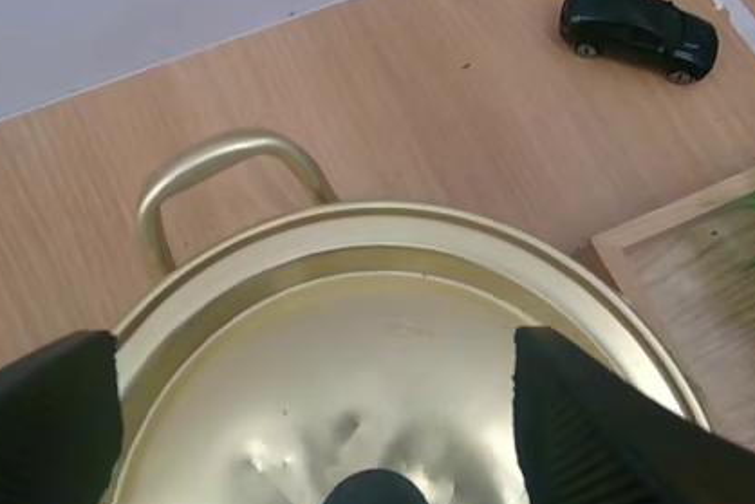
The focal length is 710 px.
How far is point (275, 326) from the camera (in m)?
0.19
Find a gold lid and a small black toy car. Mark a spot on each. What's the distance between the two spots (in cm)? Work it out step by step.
Gold lid: at (335, 345), depth ~ 18.8 cm
Small black toy car: at (607, 20), depth ~ 29.1 cm
Difference in the image plane ~ 15.3 cm
Depth difference = 29.1 - 18.8 = 10.3 cm
Straight-line distance = sqrt(difference in the image plane**2 + depth difference**2) = sqrt(15.3**2 + 10.3**2) = 18.4 cm
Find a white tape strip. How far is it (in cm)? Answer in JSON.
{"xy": [745, 22], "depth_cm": 31.9}
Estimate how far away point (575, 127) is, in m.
0.29
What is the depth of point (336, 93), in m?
0.30
